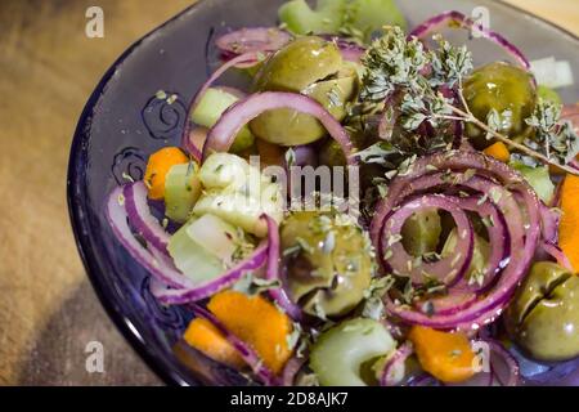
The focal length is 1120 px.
Prompt: distance camera pixel <360, 152>
Give it in cm. Roughly is fine.
Response: Approximately 27 cm.

Prompt: Taking 38 cm as the threshold, is the orange carrot piece at <255, 325> beyond it from the camera?
Response: No.

Prompt: Need the farther of pixel <39, 67> and the sliced red onion at <506, 206> from the camera.
Response: Pixel <39, 67>.

Prompt: Depth estimate for the chopped vegetable at <238, 193>, please. Give it in cm. Roughly is fine.
Response: Approximately 26 cm.

Prompt: Tell me the distance from the viewpoint to the celery piece at <349, 352>. Give it in cm. Roughly is fine.
Response: Approximately 25 cm.

